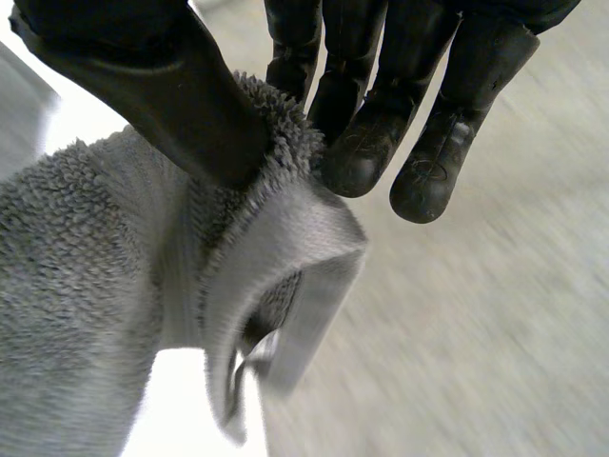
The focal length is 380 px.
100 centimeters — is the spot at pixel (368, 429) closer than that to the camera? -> yes
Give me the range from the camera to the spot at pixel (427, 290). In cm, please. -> ~55.9 centimeters
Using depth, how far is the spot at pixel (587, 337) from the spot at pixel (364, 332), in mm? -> ~293 millimeters
